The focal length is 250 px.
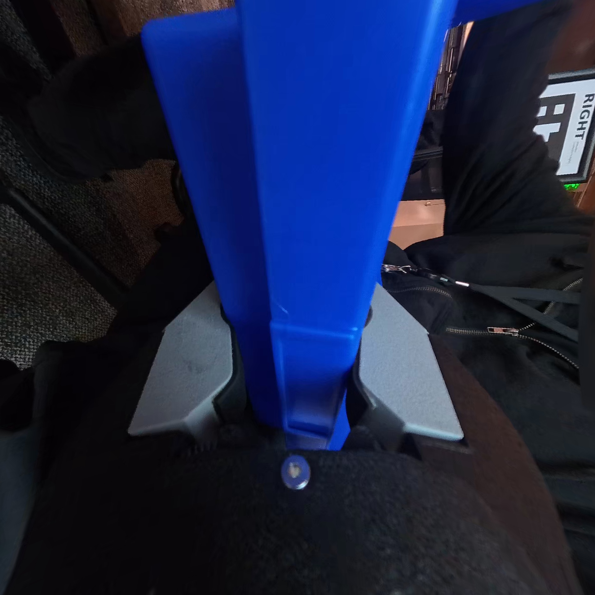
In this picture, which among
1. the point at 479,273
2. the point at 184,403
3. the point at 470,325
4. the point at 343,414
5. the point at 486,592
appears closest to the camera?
the point at 486,592

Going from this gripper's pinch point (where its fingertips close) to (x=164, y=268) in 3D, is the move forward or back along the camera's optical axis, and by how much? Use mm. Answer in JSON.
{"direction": "forward", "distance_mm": 136}

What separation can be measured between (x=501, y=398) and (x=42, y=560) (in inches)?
11.96

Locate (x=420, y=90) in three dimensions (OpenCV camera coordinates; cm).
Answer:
(1.9, -3.2, 3.9)

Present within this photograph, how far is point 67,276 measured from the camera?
538 millimetres

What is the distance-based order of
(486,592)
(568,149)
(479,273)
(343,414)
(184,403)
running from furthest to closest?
1. (568,149)
2. (479,273)
3. (343,414)
4. (184,403)
5. (486,592)

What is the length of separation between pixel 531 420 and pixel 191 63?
324 mm

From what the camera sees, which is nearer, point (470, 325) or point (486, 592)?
point (486, 592)

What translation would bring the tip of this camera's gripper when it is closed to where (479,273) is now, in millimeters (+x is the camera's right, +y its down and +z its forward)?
(226, -14, 158)

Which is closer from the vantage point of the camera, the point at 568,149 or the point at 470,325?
the point at 470,325

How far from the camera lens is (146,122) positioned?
1.199 ft

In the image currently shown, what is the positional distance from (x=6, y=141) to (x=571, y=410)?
2.909ft

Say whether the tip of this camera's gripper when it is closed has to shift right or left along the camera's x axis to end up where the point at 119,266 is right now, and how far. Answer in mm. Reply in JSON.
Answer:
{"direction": "left", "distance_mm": 464}

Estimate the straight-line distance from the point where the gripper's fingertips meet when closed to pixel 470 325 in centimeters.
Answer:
23.6

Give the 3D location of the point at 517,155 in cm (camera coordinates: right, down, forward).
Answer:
(28.4, -18.3, 32.3)

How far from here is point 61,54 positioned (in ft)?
1.675

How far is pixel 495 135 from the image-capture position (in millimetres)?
311

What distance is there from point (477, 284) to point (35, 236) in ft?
2.495

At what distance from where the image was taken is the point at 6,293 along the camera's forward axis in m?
0.450

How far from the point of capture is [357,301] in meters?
0.066

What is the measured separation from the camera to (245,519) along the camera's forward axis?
0.044 m

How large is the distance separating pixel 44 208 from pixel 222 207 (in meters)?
0.678

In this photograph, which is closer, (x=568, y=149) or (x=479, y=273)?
(x=479, y=273)

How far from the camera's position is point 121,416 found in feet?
0.208

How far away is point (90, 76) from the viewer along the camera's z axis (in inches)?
13.80

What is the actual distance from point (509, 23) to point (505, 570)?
1.349 ft

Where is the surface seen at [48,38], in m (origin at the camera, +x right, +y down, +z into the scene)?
(-0.491, -0.511, 0.492)
